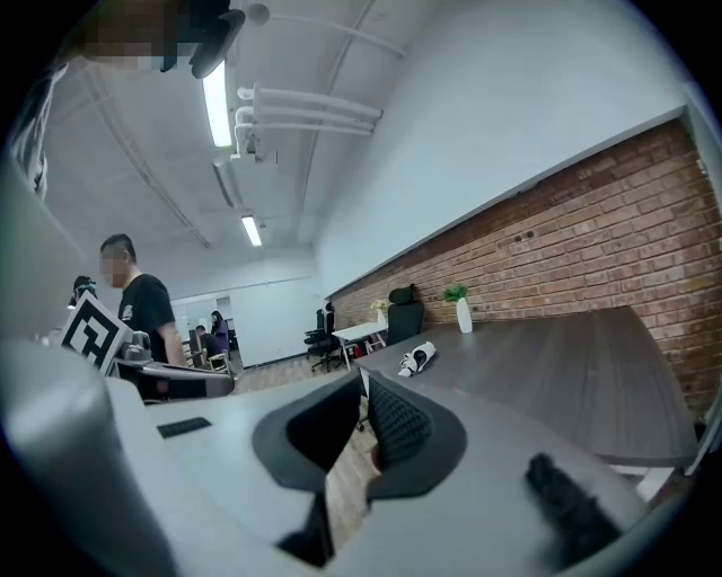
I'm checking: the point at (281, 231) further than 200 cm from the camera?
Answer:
Yep
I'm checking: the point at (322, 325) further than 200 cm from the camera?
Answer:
Yep
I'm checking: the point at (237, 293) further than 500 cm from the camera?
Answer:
Nope
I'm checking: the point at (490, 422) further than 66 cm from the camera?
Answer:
Nope
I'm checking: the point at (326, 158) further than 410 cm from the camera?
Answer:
Nope
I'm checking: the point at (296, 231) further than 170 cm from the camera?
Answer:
Yep
